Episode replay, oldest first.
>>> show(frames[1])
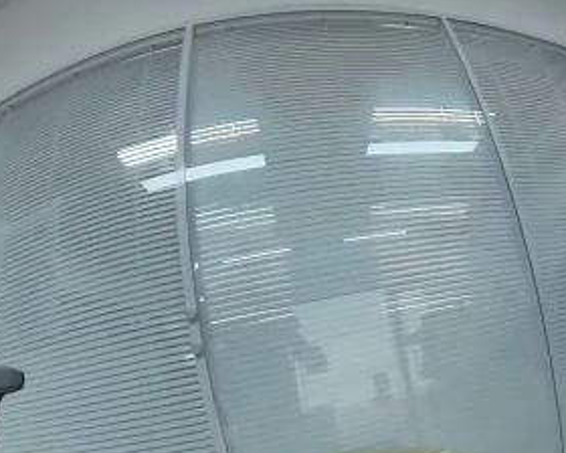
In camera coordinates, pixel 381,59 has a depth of 119.9 centimeters.
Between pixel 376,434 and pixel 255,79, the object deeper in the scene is pixel 255,79.
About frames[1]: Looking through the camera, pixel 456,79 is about 114.3 centimeters away.
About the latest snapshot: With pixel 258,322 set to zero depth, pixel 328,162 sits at 16.7 centimeters.
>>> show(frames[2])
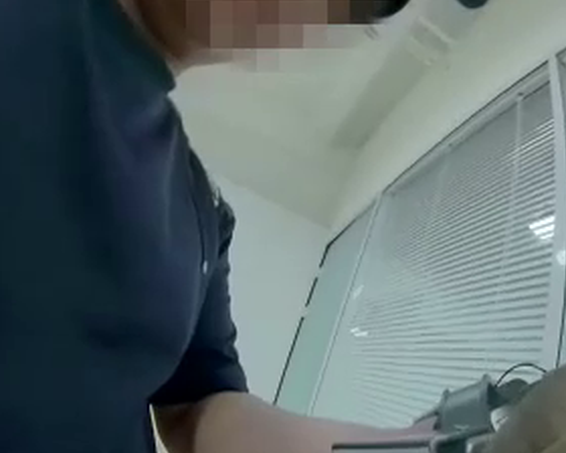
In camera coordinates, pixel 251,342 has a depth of 229.8 centimeters.
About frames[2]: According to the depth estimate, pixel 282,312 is 241.8 centimeters from the camera.
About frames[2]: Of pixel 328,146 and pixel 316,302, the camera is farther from pixel 328,146.
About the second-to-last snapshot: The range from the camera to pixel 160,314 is 90.7 centimeters.
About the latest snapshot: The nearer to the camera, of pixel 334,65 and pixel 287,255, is pixel 334,65.
